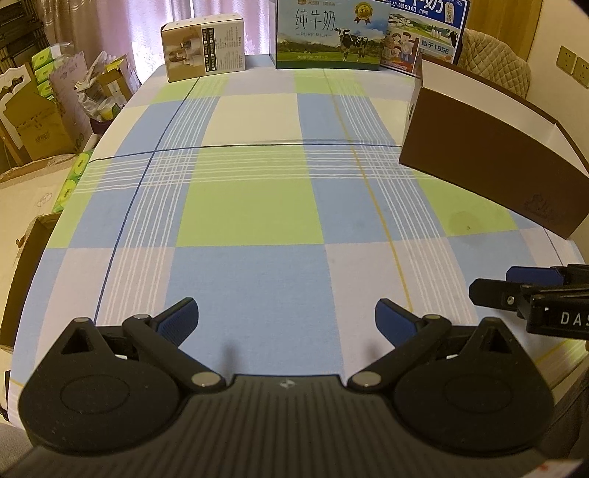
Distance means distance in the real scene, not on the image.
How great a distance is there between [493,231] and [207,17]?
717mm

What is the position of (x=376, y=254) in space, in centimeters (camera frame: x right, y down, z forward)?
(8.8, 2.0, 26.1)

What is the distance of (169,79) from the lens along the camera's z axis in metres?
0.511

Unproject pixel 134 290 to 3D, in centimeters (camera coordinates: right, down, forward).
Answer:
(-14.4, 5.3, 22.7)

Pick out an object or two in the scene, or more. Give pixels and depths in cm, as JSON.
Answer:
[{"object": "milk carton", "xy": [331, 35], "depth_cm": 50.8}, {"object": "small beige box", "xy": [204, 48], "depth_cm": 48.0}, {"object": "blue carton", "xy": [427, 33], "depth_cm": 49.1}]

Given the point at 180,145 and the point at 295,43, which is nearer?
the point at 180,145

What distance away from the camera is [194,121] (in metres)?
0.409

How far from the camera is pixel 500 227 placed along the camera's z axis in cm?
28.9

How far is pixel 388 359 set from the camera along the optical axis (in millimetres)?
68

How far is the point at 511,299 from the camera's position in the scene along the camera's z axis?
128mm

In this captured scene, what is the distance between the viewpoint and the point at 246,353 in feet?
0.654

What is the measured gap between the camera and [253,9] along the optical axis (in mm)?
1098

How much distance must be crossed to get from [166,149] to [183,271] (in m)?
0.214

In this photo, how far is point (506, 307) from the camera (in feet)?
0.431

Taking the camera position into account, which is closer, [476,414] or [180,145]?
[476,414]

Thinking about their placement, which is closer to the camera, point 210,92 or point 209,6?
point 210,92

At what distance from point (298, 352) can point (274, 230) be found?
124mm

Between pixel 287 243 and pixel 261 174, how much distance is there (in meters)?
0.109
